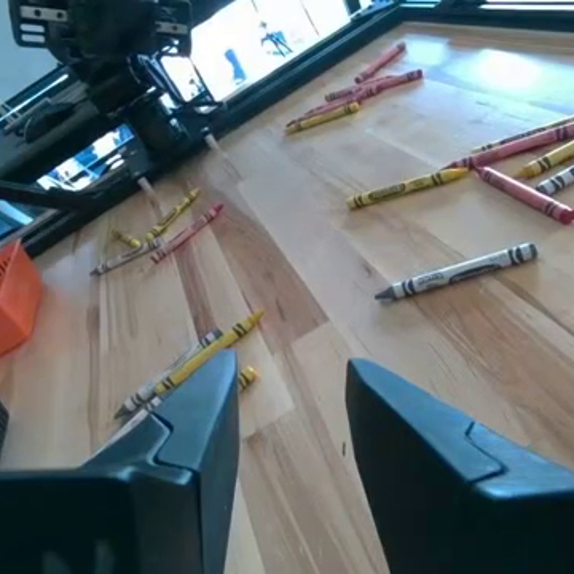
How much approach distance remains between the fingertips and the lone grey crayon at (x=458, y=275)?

7.3 inches

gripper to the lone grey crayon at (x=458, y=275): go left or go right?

Right

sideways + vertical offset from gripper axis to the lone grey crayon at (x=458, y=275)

Right 4.1 inches / down 1.6 inches

